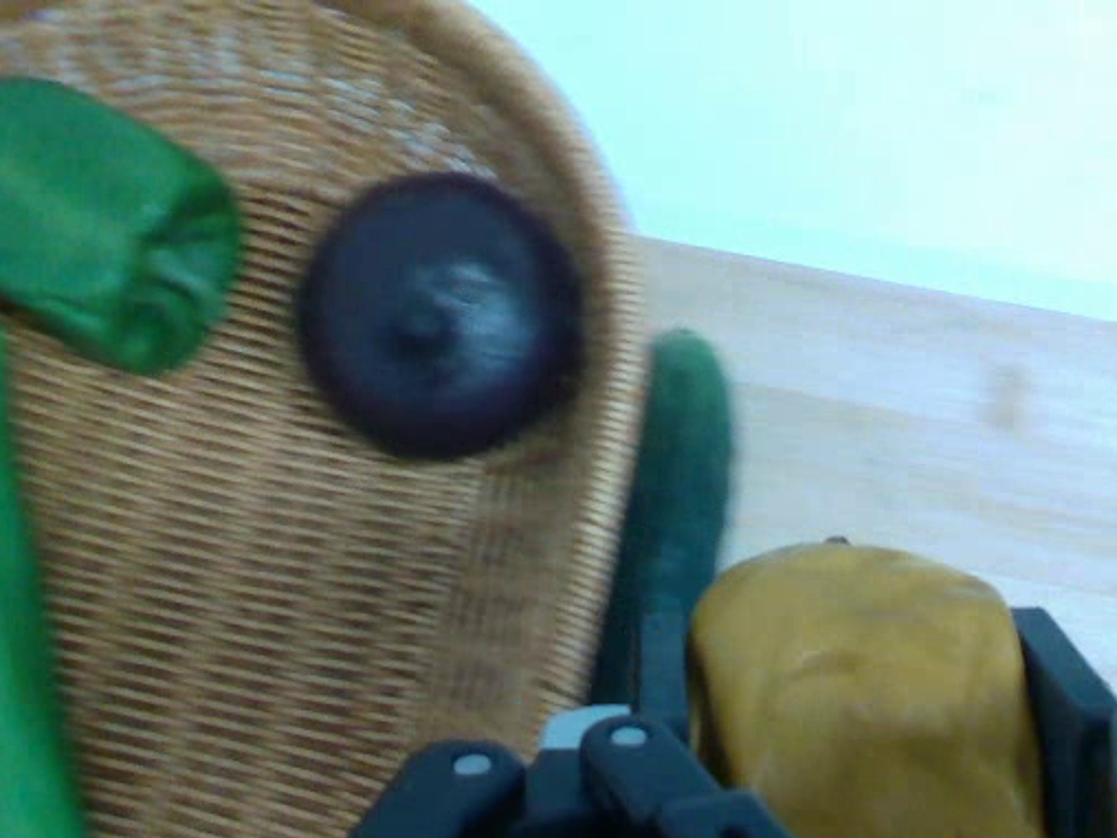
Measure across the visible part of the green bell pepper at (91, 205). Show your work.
Actual size ≈ 6.1 cm
Opposite edges: (22, 309), (144, 126)
Size in pixels = √((144 − 22)² + (309 − 126)²) = 220 px
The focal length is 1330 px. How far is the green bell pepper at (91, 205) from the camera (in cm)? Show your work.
Distance from the camera = focal length × actual size ÷ size in pixels = 1330 × 6.1 ÷ 220 = 36.9 cm
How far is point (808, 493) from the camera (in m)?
0.426
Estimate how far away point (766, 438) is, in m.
0.429
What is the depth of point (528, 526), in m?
0.403
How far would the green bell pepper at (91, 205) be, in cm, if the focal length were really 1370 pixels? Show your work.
Distance from the camera = focal length × actual size ÷ size in pixels = 1370 × 6.1 ÷ 220 = 38.0 cm
